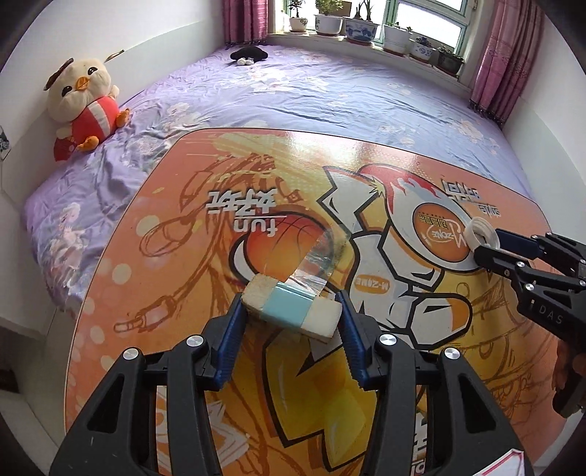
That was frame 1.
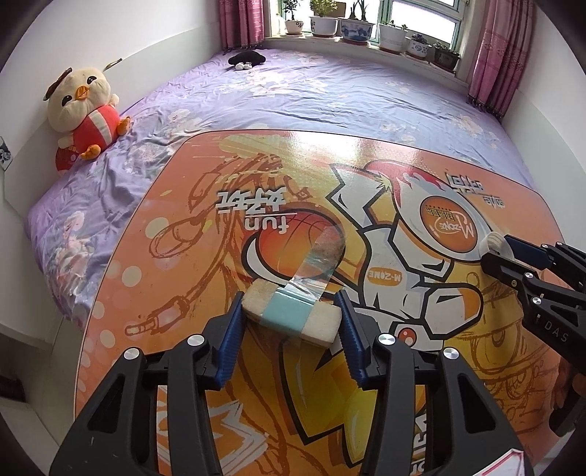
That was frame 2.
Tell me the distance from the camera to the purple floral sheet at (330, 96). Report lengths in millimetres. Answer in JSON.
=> {"estimate_mm": 819}
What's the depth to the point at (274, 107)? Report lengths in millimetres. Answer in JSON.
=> {"estimate_mm": 749}
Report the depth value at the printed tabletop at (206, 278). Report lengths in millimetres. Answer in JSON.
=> {"estimate_mm": 136}
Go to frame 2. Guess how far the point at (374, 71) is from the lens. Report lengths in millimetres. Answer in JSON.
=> {"estimate_mm": 1030}
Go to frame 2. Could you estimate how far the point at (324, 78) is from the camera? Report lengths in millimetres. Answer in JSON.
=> {"estimate_mm": 939}
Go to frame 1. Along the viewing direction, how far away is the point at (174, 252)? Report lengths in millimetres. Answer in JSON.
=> {"estimate_mm": 145}
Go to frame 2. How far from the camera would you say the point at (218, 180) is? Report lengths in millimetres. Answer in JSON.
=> {"estimate_mm": 187}
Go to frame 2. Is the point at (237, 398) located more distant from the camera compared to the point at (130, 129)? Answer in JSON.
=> {"estimate": false}
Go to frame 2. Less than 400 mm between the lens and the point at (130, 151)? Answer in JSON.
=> {"estimate": false}
